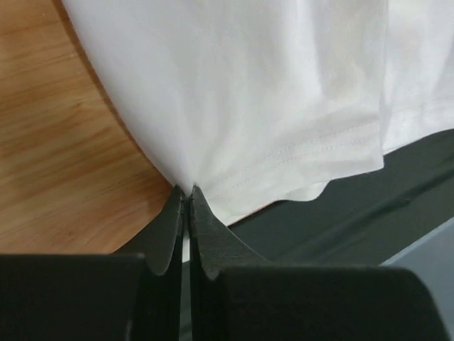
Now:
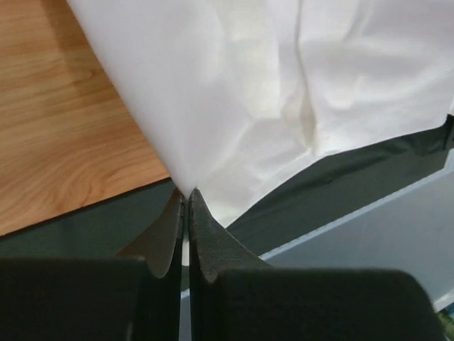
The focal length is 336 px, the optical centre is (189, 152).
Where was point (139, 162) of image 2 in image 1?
hidden
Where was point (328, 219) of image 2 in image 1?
[403, 244]
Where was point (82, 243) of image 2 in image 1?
hidden
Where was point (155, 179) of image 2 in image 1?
hidden
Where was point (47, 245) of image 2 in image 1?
hidden
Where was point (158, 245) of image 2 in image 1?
on the gripper
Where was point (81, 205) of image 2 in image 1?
hidden
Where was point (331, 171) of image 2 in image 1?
[409, 191]
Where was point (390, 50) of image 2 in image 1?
out of view
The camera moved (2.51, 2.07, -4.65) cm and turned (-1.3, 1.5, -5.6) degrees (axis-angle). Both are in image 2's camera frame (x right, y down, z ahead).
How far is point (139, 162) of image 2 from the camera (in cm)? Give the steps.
In image 1: hidden, so can't triangulate
Depth by eye ≈ 20.6 cm
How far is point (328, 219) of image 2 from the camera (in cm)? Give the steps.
In image 1: (403, 244)
Lens distortion: small
With the camera's turn undone = (403, 244) rotated by (1.3, -1.5, 5.6) degrees = (380, 254)
Parallax in x = 380 - 328 = 52 px
Pixels from centre = 380 - 189 = 191 px
Depth = (focal length · move right - pixels from centre · move ahead) / parallax = (336 · 2.51 - 191 · (-4.65)) / 52 = (843.36 - (-888.15)) / 52 = 1731.51 / 52 = 33.3 cm
